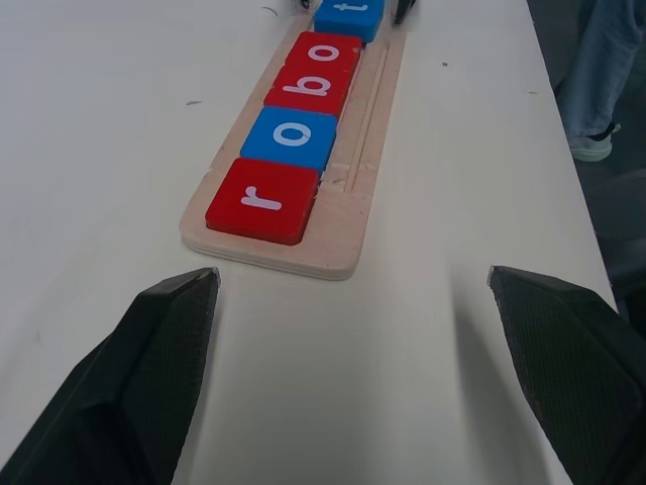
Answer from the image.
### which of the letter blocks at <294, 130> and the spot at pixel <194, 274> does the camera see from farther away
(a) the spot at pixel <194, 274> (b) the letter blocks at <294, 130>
b

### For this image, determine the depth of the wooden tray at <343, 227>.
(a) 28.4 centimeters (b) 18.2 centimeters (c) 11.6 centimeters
c

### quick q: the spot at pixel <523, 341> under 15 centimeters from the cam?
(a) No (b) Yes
b

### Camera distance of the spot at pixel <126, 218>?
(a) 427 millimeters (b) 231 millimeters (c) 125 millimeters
c

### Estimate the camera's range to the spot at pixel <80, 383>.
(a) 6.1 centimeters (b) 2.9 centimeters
a

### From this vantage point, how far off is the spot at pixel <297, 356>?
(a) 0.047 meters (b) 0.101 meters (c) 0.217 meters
b

